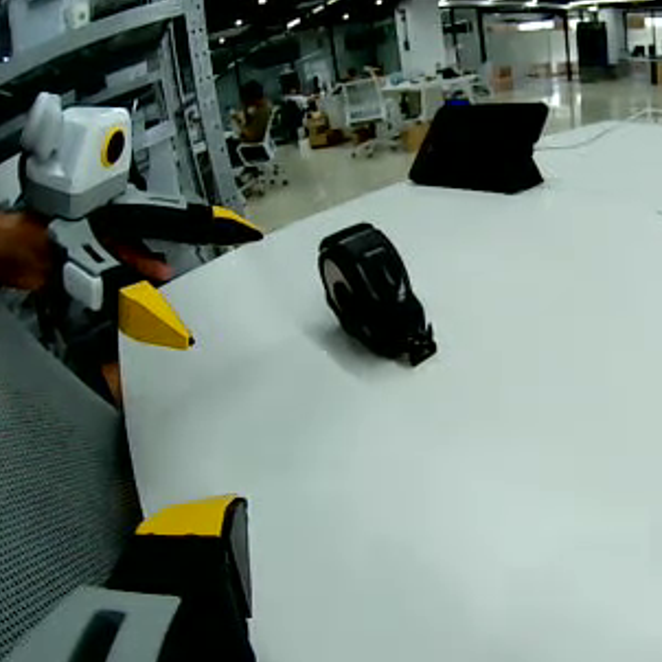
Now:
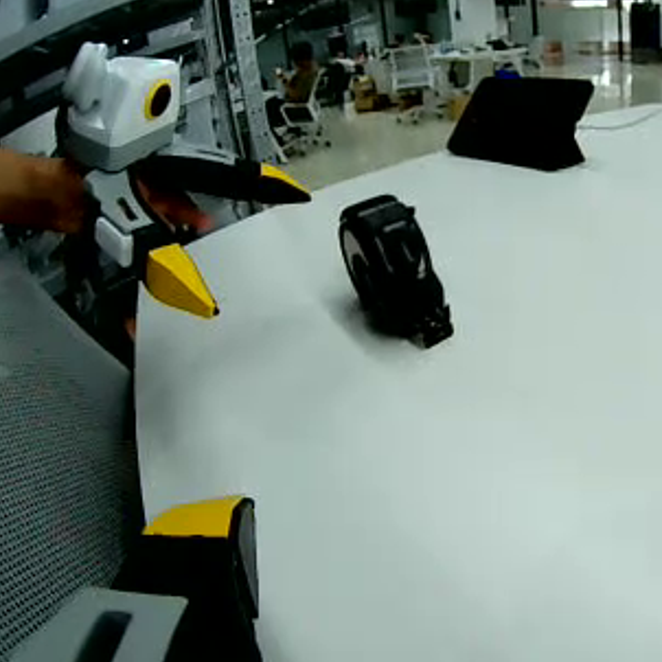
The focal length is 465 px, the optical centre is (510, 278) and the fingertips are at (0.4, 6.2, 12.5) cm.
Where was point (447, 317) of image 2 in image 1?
[430, 336]
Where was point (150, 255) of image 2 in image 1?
[121, 293]
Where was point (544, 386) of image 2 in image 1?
[528, 394]
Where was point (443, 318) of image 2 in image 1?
[427, 337]
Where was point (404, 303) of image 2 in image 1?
[387, 326]
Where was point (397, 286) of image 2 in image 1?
[379, 310]
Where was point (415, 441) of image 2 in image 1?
[409, 454]
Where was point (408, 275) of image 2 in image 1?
[390, 298]
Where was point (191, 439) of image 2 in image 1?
[184, 468]
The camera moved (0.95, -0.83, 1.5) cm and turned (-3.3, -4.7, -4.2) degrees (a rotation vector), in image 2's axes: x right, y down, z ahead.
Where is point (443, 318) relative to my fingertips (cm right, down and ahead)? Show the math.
Same point in image 1: (427, 337)
Lens distortion: too large to triangulate
Depth ≈ 31.4 cm
Right of the camera = (x - centre x) × depth / focal length = (443 - 510) × 31.4 / 465 = -4.5 cm
Down from the camera = (y - centre y) × depth / focal length = (318 - 278) × 31.4 / 465 = 2.7 cm
Offset = (right, down, depth) - fingertips = (-4.5, 2.7, 31.4) - (0.4, 6.2, 12.5) = (-4.9, -3.5, 18.9) cm
Between the fingers? no
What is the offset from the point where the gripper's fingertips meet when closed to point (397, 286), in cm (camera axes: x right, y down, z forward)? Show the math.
Same point in image 1: (379, 310)
Lens distortion: too large to triangulate
Depth ≈ 30.1 cm
Right of the camera ≈ -7.5 cm
Down from the camera ≈ 0.5 cm
Offset = (right, down, depth) - fingertips = (-7.5, 0.5, 30.1) - (0.4, 6.2, 12.5) = (-7.9, -5.7, 17.6) cm
Between the fingers? no
